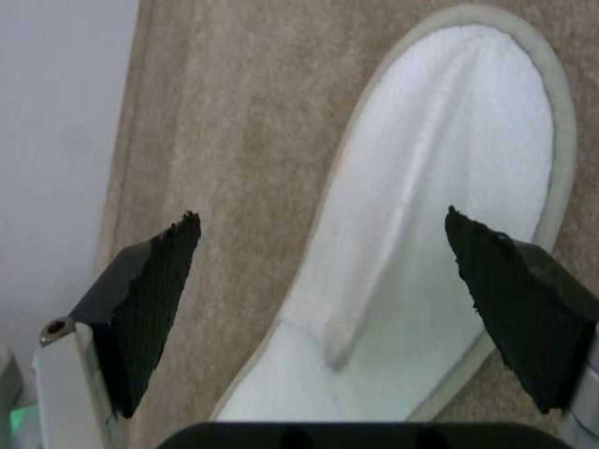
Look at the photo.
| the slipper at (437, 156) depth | 14.2cm |
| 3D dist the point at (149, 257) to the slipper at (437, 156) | 12.5cm |
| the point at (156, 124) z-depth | 40.3cm |
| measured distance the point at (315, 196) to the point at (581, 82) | 14.9cm |
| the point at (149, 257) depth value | 9.1cm |
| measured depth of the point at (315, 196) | 22.5cm |
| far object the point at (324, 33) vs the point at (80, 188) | The point at (80, 188) |
